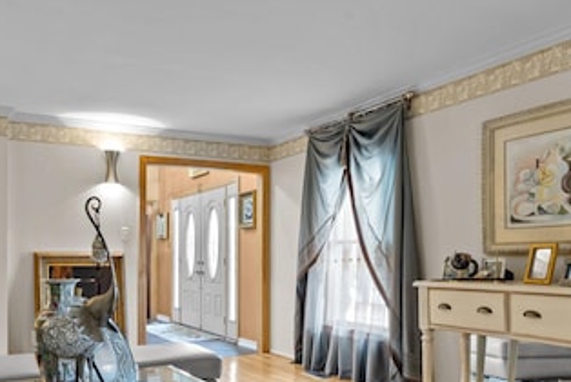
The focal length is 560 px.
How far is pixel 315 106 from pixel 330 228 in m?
1.07

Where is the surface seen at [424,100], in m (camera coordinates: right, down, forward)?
(0.99, -0.64, 4.35)

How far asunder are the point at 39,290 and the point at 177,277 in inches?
166

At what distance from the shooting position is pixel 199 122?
17.5 ft

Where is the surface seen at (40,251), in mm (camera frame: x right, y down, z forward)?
(-2209, 548, 4822)

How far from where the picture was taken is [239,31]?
131 inches

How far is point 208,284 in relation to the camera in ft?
25.6

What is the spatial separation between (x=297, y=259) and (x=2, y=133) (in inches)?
116

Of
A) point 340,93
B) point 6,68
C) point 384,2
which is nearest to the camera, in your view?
point 384,2

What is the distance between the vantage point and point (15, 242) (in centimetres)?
474

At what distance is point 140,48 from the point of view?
3.49 meters

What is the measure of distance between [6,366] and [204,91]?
8.08 ft

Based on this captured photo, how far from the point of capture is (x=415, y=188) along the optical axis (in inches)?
171

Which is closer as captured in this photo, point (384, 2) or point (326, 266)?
point (384, 2)

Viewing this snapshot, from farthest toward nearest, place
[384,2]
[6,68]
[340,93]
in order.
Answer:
1. [340,93]
2. [6,68]
3. [384,2]

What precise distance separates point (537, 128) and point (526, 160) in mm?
196

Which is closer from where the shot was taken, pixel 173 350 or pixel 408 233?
pixel 173 350

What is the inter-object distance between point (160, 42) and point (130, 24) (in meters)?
0.30

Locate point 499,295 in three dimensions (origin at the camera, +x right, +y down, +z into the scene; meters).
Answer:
(1.14, 0.58, 3.15)

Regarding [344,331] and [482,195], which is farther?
[344,331]

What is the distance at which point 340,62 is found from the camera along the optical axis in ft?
12.8

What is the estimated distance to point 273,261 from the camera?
6052mm

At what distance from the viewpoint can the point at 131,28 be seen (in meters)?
3.20
